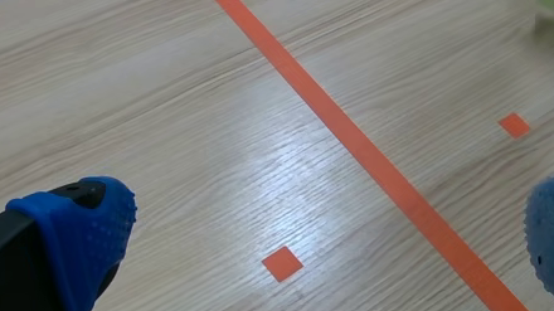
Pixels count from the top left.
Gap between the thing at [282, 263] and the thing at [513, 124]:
19 centimeters
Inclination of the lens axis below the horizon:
56 deg
